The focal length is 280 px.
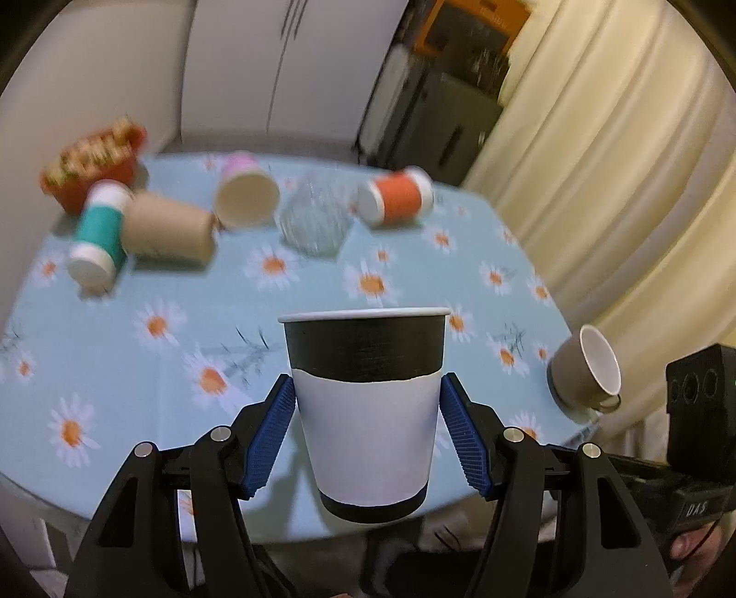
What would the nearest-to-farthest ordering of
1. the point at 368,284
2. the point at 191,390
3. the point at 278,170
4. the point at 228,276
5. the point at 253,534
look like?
the point at 253,534
the point at 191,390
the point at 228,276
the point at 368,284
the point at 278,170

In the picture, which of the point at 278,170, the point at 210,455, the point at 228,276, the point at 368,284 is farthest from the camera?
the point at 278,170

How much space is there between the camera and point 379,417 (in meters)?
0.091

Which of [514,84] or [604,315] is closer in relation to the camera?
[604,315]

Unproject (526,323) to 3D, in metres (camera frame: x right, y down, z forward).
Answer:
(0.221, 0.022, 0.354)

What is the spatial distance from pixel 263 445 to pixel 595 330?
396mm

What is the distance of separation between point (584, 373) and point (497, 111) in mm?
1150

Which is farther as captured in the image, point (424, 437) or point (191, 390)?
point (191, 390)

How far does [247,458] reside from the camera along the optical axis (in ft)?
0.219

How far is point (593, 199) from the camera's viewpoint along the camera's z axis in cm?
66.0

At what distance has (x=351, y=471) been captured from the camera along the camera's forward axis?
0.307ft

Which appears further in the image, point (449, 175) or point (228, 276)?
point (449, 175)

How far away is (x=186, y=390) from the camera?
0.179 metres

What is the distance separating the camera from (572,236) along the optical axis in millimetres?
766

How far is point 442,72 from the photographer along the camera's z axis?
0.792 metres

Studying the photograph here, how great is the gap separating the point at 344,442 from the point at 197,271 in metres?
0.235

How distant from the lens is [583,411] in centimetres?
29.1

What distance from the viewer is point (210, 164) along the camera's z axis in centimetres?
35.0

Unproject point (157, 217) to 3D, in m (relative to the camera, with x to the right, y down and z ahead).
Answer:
(-0.192, -0.082, 0.196)

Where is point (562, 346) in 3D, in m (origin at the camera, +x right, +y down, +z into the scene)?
(0.243, 0.048, 0.295)

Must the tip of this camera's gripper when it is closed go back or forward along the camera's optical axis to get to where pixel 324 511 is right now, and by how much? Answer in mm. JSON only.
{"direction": "forward", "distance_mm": 31}

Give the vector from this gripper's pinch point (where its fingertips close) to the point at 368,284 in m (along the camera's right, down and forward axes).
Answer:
(0.000, -0.060, 0.172)

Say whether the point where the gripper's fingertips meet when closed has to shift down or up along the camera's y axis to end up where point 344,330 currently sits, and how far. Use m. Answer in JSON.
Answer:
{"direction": "up", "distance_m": 0.027}

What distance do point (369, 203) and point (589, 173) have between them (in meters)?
0.851

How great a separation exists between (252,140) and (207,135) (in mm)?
268

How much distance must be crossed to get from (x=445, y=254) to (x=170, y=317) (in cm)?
34.0

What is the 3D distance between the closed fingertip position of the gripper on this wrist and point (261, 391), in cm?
11.3
